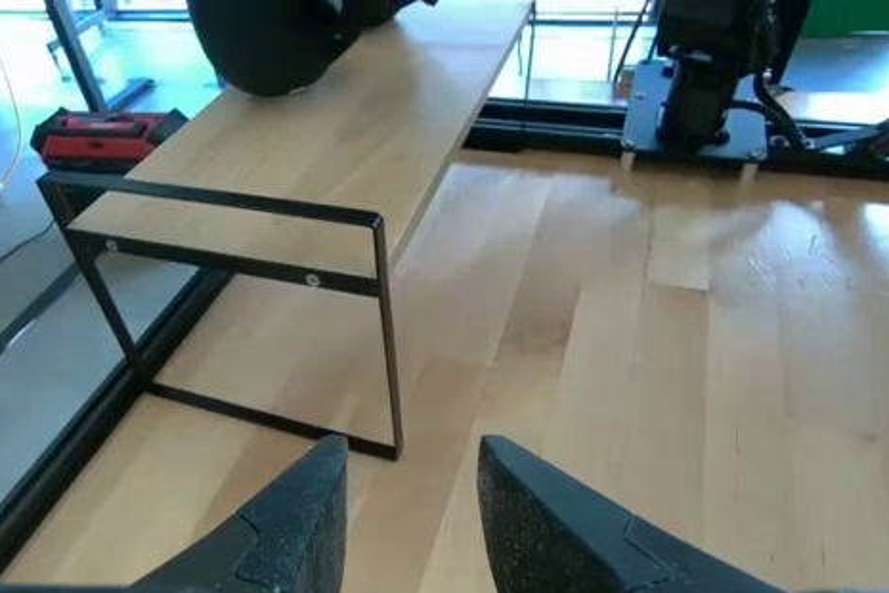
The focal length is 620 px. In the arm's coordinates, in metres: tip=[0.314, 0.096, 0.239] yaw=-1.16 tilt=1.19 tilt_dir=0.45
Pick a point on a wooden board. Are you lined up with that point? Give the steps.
Wooden board: pixel (345, 144)
Where the gripper would land if lowered vertically: below the image
Gap right in the image ≈ -0.022 m
Gap up in the image ≈ 0.314 m
Image right, in the arm's axes = (cos(yaw), sin(yaw)) = (cos(-1.16), sin(-1.16)) = (0.399, -0.917)
Image up, in the arm's axes = (-sin(yaw), cos(yaw)) = (0.917, 0.399)
Move = gap right × image right + gap up × image up = -0.022 × (0.399, -0.917) + 0.314 × (0.917, 0.399) = (0.279, 0.145) m
New position = tip + move = (0.314, 0.096) + (0.279, 0.145) = (0.593, 0.241) m
Distance to move = √(0.279² + 0.145²) = 0.314 m
Lined up (within 0.02 m)? 0.314 ≥ 0.02, so no
